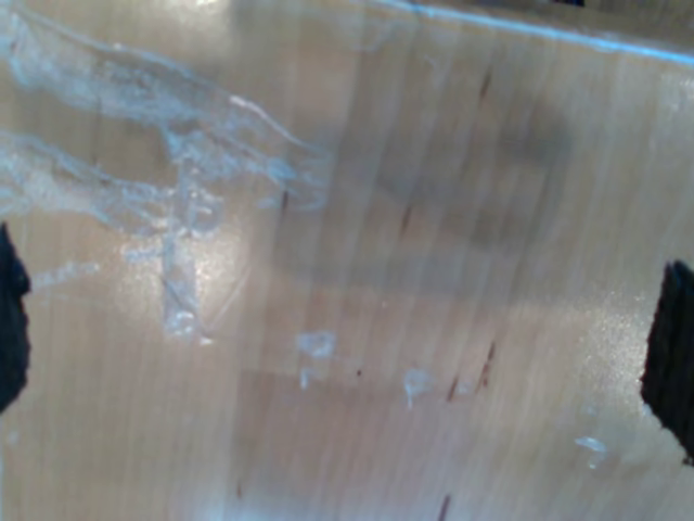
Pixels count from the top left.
Taking depth into account, what's the distance between the spot at pixel (331, 270) and the spot at pixel (131, 368)?
Options: 0.6 centimeters | 1.2 centimeters | 2.2 centimeters | 4.2 centimeters
Answer: 4.2 centimeters
What's the z-distance of the spot at pixel (131, 368) from the camera?
Options: 11.9 centimeters | 25.6 centimeters
Answer: 11.9 centimeters
21 centimeters: is the spot at pixel (30, 207) farther than that from the camera?
Options: No | Yes
Answer: No
Judge whether the spot at pixel (257, 41) lies more than 20 centimeters away from the camera.
Options: No | Yes
Answer: No
